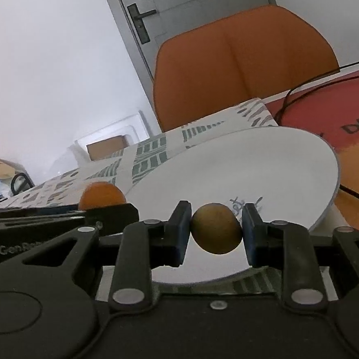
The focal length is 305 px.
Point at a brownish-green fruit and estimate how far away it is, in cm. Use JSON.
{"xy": [216, 229], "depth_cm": 11.7}
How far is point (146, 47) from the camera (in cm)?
163.2
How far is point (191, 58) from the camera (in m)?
0.768
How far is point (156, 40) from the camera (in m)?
1.627
